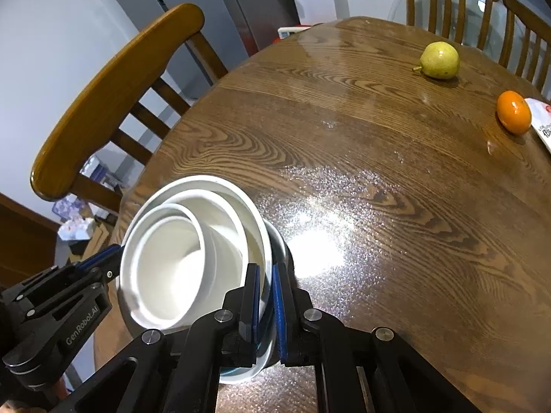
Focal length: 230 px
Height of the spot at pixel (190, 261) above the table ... 4.9 cm
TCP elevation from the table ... 7.3 cm
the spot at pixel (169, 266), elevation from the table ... 5.7 cm
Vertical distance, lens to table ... 20.1 cm
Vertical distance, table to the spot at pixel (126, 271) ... 8.0 cm
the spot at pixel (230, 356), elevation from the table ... 12.4 cm
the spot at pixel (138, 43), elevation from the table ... 12.0 cm
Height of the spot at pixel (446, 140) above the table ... 0.0 cm
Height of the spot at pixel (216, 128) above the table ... 0.0 cm
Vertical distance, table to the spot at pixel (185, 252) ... 5.4 cm
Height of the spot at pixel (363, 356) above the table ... 11.2 cm
